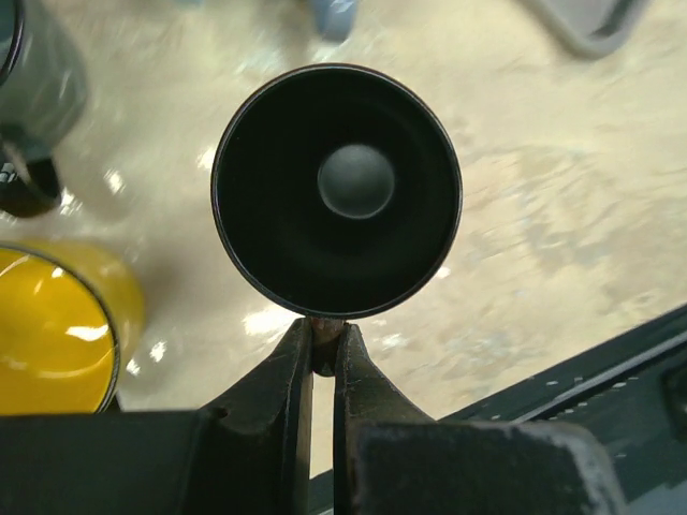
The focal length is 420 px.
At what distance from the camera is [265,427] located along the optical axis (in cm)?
5.9

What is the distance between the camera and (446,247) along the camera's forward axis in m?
0.118

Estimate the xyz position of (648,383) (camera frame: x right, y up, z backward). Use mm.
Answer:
(268, -110, -371)

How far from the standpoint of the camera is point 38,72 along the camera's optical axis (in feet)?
0.528

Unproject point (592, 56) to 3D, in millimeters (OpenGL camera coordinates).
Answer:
(187, 159, -320)

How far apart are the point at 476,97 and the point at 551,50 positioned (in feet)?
0.246

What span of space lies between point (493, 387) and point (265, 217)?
0.853 feet

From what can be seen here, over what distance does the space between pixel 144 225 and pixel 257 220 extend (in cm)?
14.1

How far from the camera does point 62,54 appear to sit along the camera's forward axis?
0.602 ft

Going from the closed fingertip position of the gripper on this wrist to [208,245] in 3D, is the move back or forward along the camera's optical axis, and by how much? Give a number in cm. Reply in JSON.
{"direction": "forward", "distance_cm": 10.3}

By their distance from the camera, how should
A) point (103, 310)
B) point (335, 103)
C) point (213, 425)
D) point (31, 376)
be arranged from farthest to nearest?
point (31, 376), point (103, 310), point (335, 103), point (213, 425)

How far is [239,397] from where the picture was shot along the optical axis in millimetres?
81

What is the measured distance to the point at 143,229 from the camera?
24.0cm

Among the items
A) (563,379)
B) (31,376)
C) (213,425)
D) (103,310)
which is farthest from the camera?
(563,379)

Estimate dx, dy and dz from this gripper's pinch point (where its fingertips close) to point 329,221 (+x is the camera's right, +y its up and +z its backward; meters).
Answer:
(0.000, 0.040, -0.014)

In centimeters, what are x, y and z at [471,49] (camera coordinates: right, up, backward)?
(8.5, 14.7, -29.0)

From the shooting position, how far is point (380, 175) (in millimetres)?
166

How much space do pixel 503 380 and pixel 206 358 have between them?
0.223 metres

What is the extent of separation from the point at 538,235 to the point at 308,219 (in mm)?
232

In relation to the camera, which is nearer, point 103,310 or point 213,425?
point 213,425

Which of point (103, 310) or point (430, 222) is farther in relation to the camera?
point (103, 310)

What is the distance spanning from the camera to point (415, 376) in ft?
0.994

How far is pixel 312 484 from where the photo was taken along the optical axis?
0.287m

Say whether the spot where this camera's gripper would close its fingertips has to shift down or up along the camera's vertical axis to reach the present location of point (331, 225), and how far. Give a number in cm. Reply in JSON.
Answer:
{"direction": "up", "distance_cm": 3.8}

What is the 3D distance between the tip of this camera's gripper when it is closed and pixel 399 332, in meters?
0.156

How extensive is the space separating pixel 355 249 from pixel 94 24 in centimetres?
19.8

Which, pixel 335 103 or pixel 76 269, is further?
pixel 76 269
